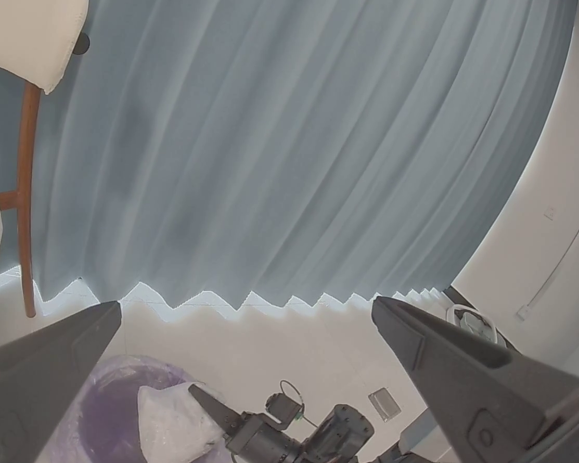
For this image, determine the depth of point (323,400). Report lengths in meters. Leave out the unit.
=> 0.853
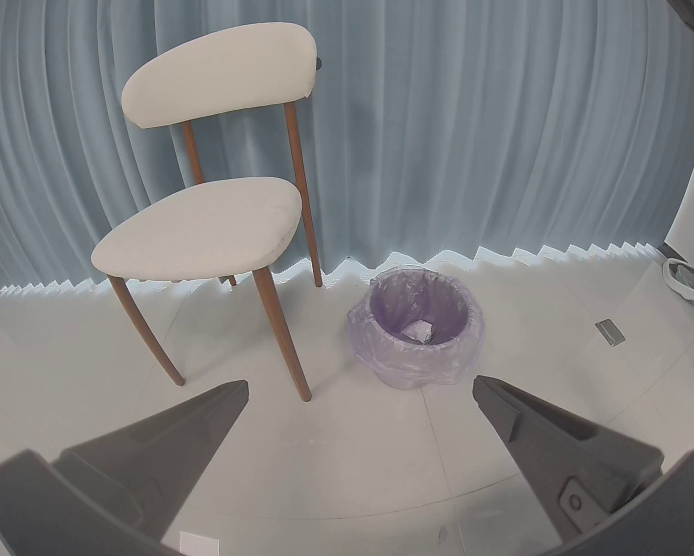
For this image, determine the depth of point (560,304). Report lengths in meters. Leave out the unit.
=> 0.762
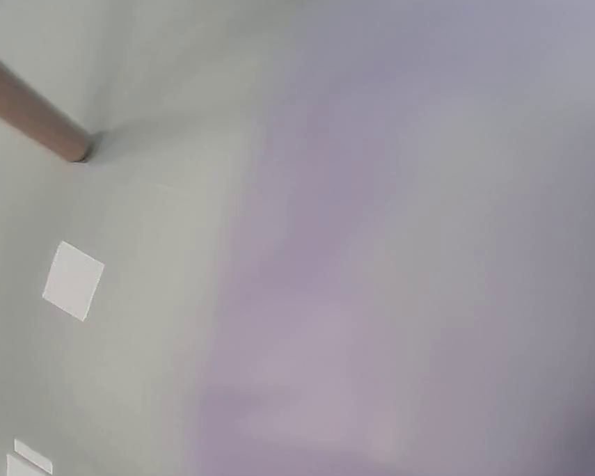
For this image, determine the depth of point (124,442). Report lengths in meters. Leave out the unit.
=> 0.288
